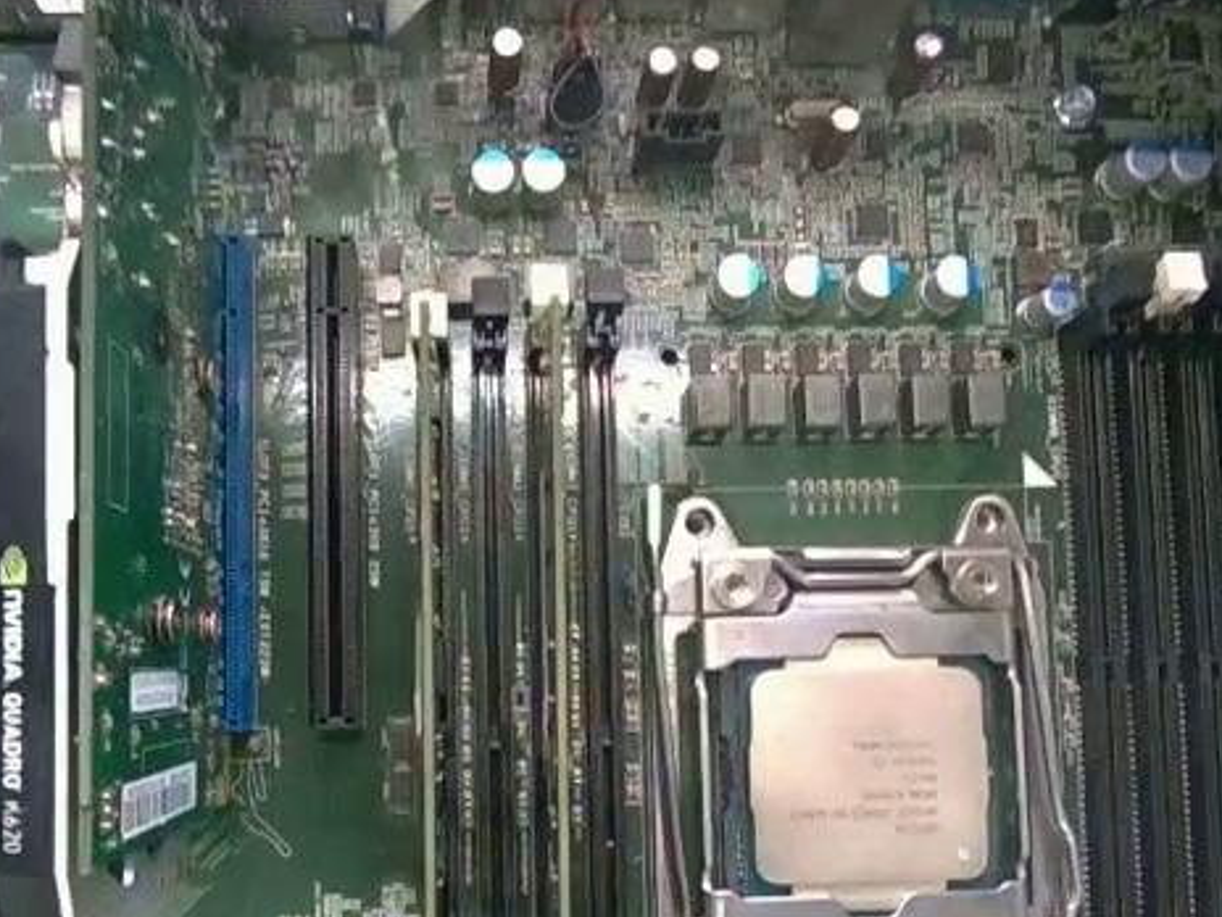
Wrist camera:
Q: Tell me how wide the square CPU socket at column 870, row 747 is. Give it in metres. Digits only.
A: 0.044
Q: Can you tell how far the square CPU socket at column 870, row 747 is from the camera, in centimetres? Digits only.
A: 18.8
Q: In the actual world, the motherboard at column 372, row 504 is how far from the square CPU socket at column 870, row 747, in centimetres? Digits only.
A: 10.1
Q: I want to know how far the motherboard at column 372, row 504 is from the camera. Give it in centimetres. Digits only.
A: 19.5
